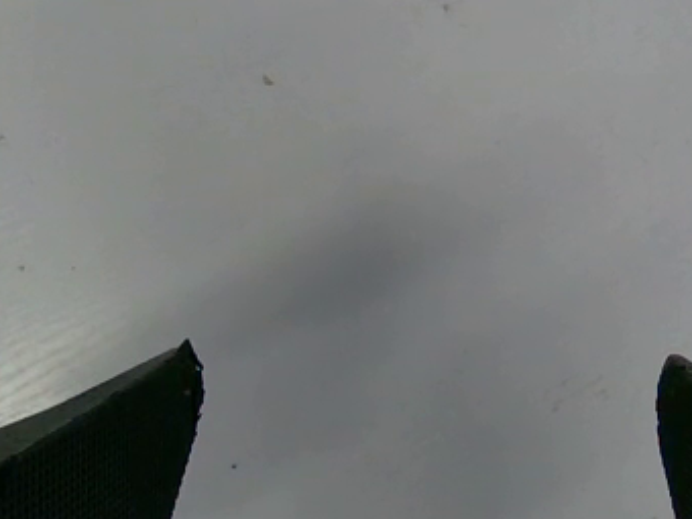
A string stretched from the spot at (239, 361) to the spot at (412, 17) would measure 15 cm.
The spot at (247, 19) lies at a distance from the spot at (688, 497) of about 24 cm.
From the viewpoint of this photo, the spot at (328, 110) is 31 cm away.
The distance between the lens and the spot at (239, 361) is 29 cm.
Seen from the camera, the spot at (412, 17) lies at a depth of 32 cm.
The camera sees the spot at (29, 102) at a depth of 29 cm.
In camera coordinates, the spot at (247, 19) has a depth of 31 cm.
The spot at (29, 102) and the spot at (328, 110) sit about 10 cm from each other.
